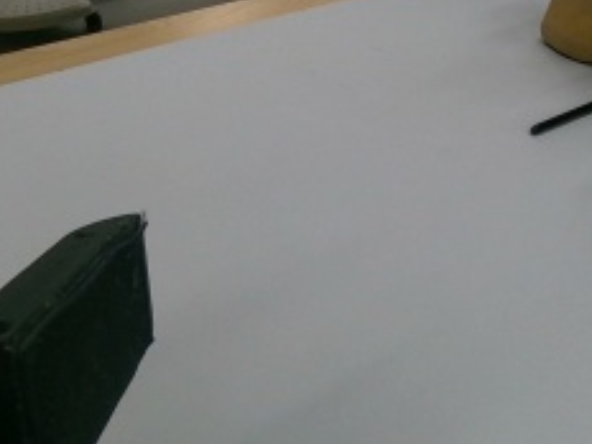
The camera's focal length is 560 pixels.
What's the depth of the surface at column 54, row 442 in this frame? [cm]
About 7.1 centimeters.
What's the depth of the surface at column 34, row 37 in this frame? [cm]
About 180.2 centimeters.
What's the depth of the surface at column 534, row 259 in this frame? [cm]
About 26.1 centimeters.
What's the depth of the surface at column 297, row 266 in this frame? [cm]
About 26.2 centimeters.
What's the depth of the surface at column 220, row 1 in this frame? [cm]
About 198.0 centimeters.
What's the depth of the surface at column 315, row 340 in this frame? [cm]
About 23.2 centimeters.
